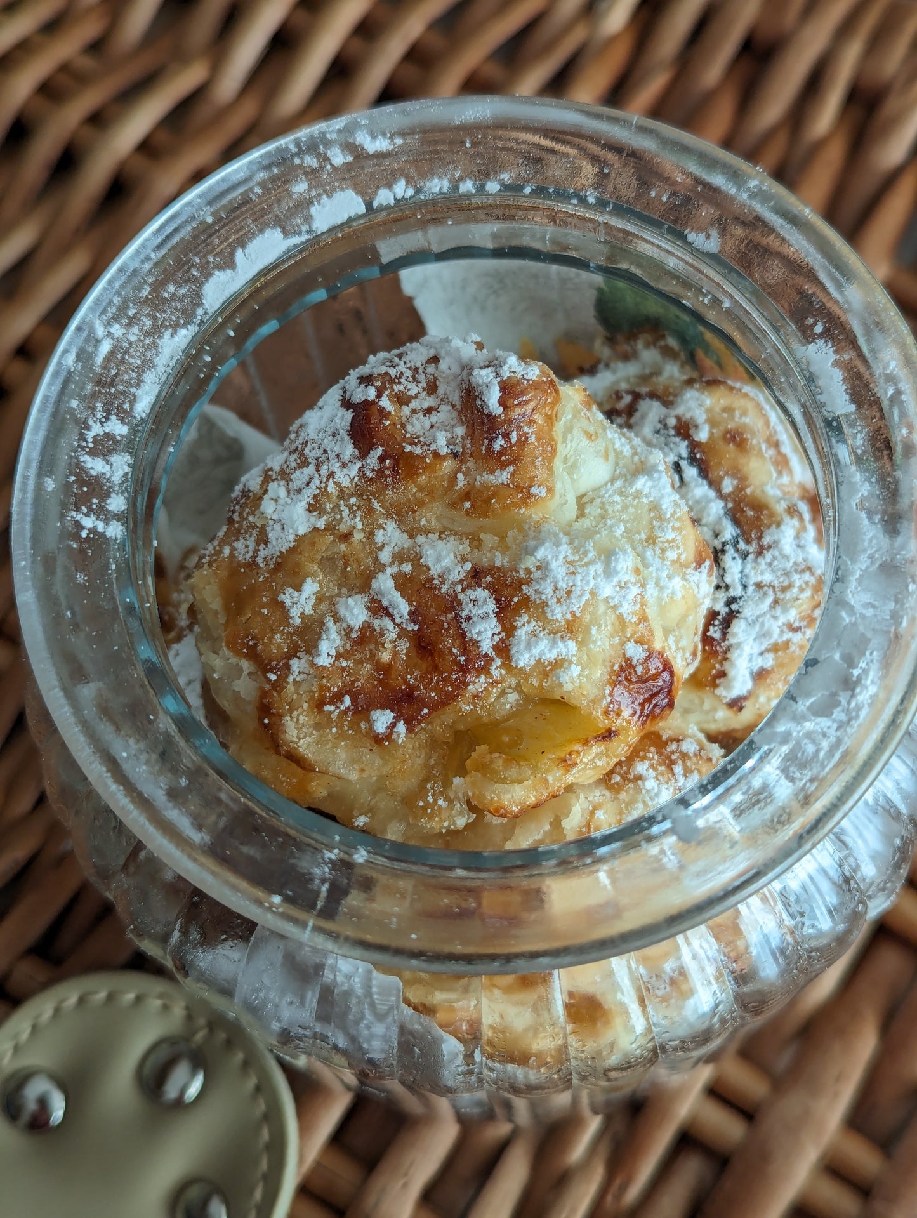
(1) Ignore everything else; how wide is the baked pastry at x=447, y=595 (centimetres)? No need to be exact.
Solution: approximately 6 cm
